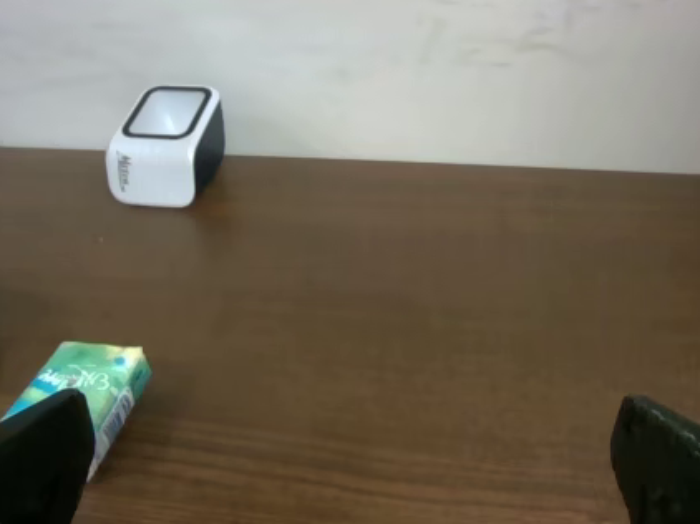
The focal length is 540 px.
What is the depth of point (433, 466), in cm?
27.9
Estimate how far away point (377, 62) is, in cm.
57.6
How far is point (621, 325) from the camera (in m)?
0.374
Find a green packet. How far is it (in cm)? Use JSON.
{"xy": [98, 368], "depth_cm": 29.5}
